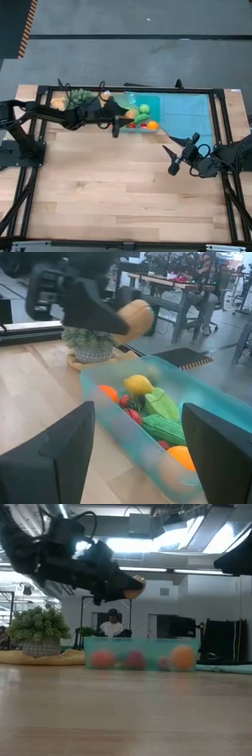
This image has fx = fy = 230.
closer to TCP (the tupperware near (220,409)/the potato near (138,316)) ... the potato
